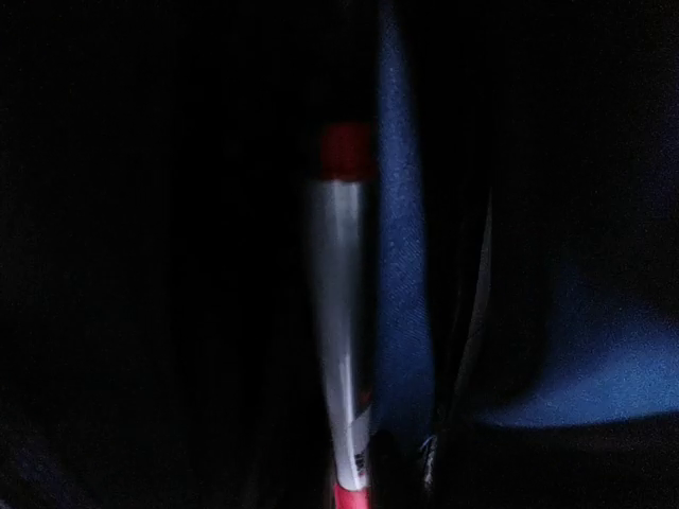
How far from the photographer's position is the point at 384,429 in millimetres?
81

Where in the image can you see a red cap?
(346, 153)
